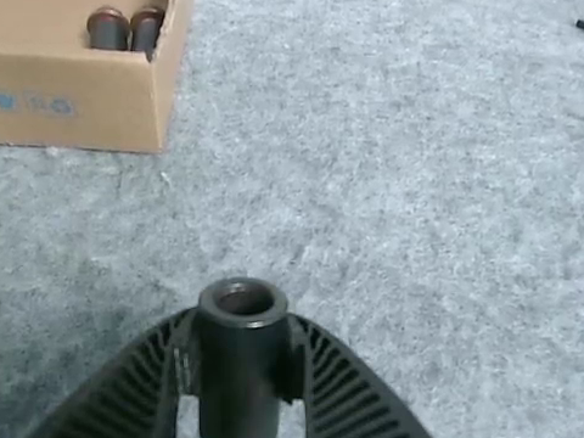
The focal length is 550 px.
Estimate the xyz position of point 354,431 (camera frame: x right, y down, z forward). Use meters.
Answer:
(0.010, 0.034, 0.089)

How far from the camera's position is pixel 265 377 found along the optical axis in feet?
0.374

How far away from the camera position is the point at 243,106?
264 millimetres

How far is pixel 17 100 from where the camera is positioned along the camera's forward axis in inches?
8.47

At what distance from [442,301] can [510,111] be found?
12.2 cm

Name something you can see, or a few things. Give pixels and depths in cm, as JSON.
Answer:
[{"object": "upright black sleeve", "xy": [239, 369], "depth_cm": 11.1}]

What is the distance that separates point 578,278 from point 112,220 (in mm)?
187

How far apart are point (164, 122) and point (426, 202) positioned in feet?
0.391

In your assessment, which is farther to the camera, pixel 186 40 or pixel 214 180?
pixel 186 40

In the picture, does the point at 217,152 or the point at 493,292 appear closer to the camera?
the point at 493,292

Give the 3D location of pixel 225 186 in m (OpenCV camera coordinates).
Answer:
(-0.028, -0.014, 0.233)

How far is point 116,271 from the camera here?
20.4 centimetres

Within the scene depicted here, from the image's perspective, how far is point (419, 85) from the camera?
286 mm

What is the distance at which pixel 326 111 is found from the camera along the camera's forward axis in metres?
0.268

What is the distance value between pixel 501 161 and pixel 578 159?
37 mm

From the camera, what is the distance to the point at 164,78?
230 millimetres

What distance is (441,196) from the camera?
0.242 m
